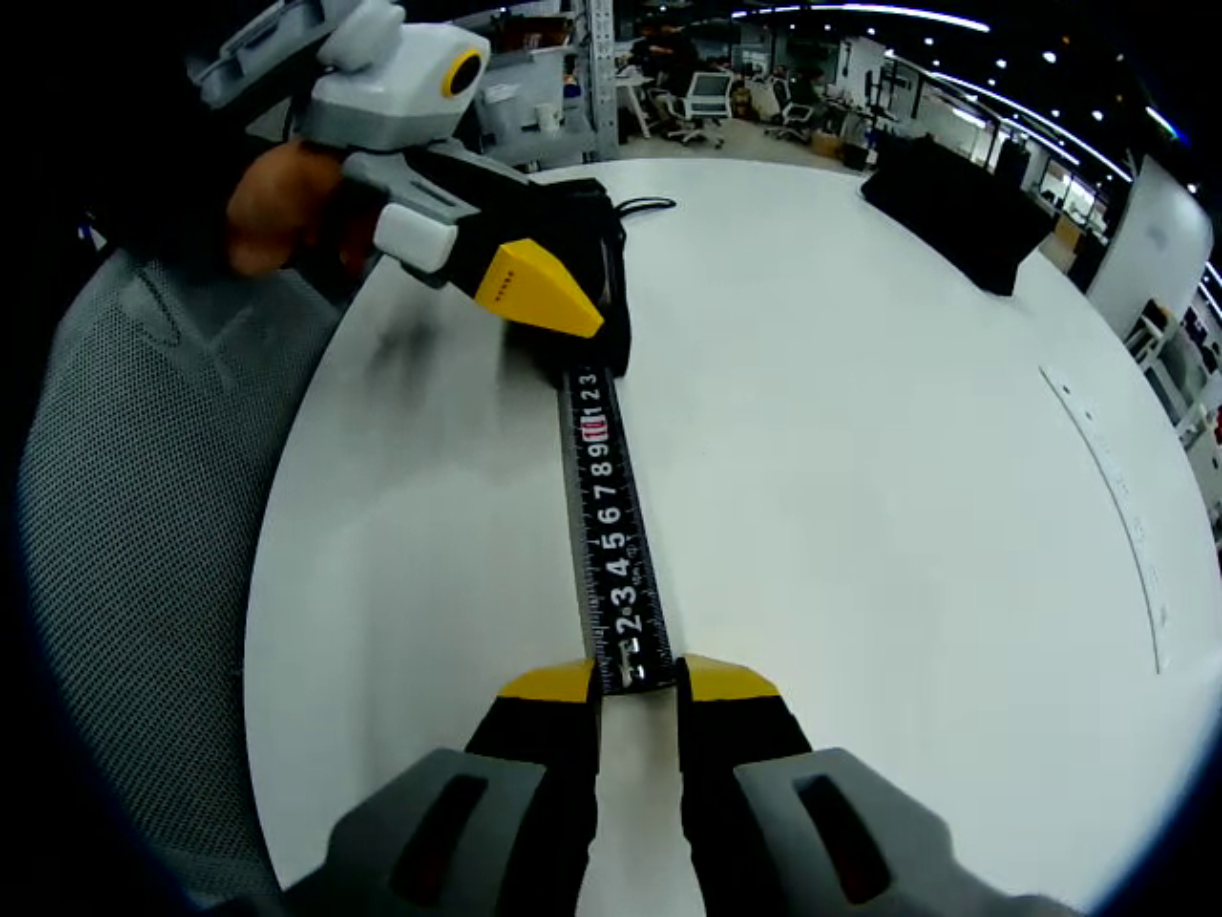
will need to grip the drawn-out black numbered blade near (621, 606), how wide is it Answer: 2.3 cm or so.
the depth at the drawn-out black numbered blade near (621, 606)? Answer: Depth: 12.1 cm.
